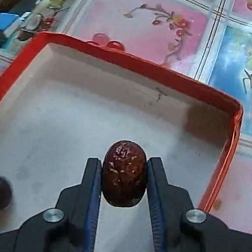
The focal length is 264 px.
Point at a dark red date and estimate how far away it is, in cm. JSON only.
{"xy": [125, 179], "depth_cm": 10.9}
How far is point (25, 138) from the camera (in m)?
0.224
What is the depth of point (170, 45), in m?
0.263
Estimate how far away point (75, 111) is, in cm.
23.0
